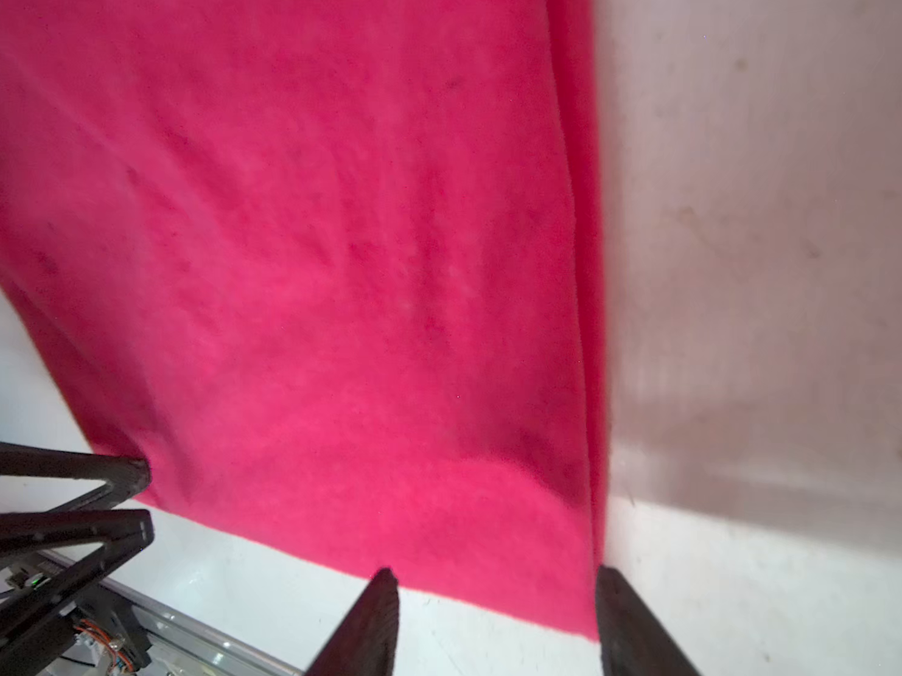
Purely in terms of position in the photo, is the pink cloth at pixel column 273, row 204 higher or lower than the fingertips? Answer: higher
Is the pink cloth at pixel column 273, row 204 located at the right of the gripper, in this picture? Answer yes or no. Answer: no
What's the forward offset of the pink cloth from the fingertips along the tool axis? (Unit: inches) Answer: 1.8 in
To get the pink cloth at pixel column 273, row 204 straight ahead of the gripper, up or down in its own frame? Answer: up
